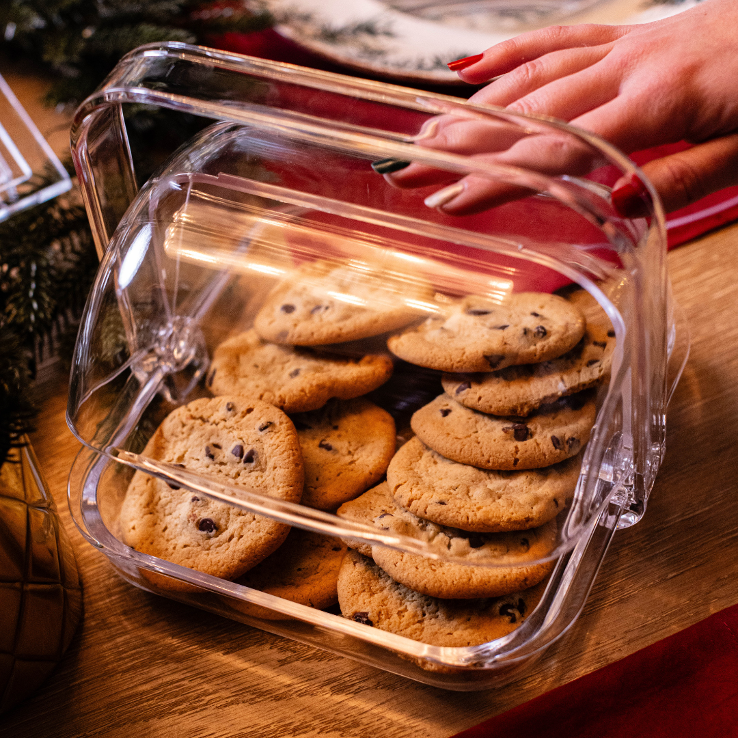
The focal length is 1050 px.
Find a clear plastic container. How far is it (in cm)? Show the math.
Location: (360, 229)
Endpoints: (81, 181), (661, 442)
Size in pixels = √((661 - 81)² + (442 - 181)²) = 636 px
True size ≈ 23.0 cm
Distance = focal length · true size / size in pixels = 1050 · 23.0 / 636 = 38.0 cm
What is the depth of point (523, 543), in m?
0.358
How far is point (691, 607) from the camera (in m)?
0.373
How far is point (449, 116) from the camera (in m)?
0.325
